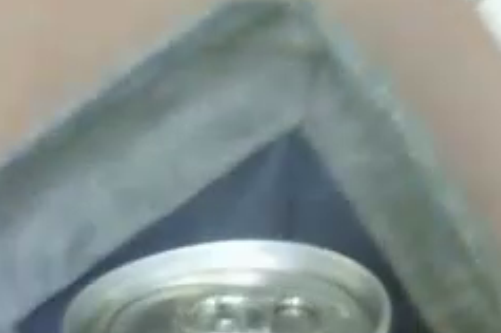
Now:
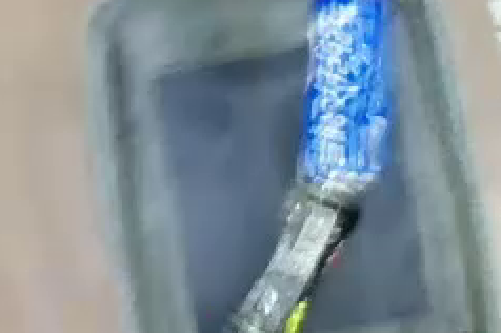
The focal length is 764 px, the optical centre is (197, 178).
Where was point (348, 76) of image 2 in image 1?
hidden
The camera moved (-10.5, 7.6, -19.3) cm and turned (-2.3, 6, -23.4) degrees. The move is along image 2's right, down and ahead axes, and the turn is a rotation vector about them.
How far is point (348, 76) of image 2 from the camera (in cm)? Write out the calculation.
Match in image 1: hidden, so can't triangulate
Estimated depth ≈ 47.7 cm
